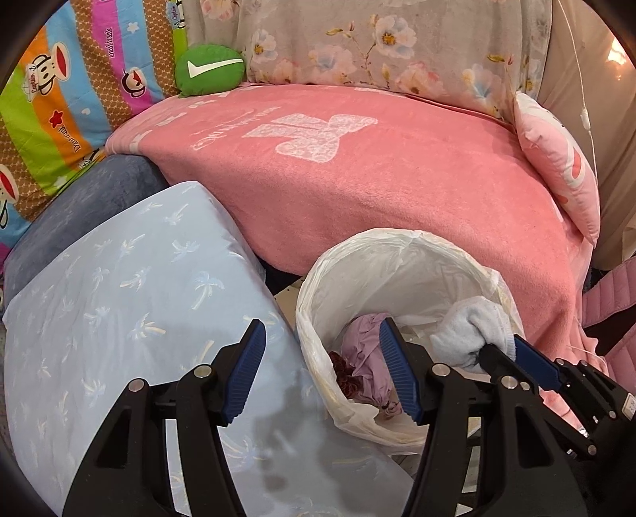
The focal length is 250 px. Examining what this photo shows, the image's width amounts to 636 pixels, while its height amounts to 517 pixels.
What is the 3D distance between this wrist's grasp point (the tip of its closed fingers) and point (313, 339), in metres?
0.08

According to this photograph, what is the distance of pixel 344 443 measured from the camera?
16.1 cm

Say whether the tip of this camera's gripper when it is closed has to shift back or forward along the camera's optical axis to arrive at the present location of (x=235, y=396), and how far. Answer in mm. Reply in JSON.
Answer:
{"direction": "back", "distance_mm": 58}

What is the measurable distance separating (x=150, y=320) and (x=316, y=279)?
0.20 meters

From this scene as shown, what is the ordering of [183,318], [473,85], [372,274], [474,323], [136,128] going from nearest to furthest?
[474,323] < [183,318] < [372,274] < [473,85] < [136,128]

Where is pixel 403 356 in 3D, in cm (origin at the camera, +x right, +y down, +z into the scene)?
(3.2, 3.8, 8.9)

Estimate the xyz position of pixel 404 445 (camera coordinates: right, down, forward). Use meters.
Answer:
(0.064, 0.147, 0.145)

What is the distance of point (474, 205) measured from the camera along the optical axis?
1.011ft

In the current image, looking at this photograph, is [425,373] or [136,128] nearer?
[425,373]

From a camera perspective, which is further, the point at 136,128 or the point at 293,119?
the point at 136,128

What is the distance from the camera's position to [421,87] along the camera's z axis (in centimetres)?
66.1

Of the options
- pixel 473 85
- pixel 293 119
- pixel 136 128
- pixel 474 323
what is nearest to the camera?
pixel 474 323

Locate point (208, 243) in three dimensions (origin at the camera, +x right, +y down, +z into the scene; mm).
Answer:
(-157, -22, 307)

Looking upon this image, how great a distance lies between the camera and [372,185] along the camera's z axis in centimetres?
32.6

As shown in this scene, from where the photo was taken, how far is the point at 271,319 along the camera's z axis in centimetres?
23.9

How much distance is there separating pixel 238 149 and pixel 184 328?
327 millimetres

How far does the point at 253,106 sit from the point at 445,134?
21.65 inches

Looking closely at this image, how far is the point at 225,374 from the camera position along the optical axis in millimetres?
75

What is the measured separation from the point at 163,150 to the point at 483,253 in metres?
0.71

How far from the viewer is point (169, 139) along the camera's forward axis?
0.49 meters

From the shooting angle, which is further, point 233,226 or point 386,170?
point 233,226

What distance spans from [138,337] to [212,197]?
283mm

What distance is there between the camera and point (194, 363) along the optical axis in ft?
0.66

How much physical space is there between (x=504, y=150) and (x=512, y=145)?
9.1cm

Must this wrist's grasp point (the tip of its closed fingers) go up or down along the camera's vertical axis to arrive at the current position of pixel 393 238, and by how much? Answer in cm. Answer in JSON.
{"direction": "up", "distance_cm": 6.2}

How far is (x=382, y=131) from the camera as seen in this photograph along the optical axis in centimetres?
46.1

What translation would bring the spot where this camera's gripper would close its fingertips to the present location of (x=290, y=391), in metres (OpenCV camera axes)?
(-0.029, 0.080, 0.061)
